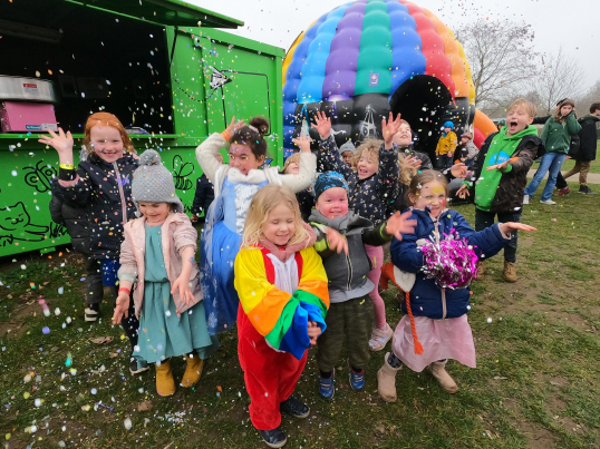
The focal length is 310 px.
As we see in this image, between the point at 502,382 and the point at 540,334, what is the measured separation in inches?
38.9

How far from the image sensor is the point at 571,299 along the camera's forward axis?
3.79 metres

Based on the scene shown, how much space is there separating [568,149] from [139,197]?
1024 cm

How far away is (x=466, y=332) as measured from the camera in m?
2.32

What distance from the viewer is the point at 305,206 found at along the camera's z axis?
3147 millimetres

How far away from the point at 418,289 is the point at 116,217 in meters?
2.62

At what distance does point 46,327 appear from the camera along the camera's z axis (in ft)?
10.7

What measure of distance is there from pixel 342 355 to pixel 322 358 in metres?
0.67

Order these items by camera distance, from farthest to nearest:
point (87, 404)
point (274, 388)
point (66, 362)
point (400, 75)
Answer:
point (400, 75), point (66, 362), point (87, 404), point (274, 388)

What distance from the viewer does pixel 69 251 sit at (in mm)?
5320

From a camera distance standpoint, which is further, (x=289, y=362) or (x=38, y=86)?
(x=38, y=86)

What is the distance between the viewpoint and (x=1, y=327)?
11.1 feet

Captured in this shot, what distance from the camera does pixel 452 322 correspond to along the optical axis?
234 cm

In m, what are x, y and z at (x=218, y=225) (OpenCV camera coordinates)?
(-0.67, 0.01, 2.57)

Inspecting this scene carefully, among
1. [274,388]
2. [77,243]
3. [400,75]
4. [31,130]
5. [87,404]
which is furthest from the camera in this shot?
[400,75]

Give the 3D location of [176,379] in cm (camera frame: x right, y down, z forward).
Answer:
(-106, 134, 264)

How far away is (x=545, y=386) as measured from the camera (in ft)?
8.18

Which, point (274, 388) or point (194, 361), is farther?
point (194, 361)

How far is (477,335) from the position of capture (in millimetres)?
3163

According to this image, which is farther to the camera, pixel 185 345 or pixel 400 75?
pixel 400 75

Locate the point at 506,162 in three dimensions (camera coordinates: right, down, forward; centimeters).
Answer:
(250, -75, 384)

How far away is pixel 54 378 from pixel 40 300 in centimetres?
170

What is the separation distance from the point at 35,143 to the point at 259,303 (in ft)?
16.8
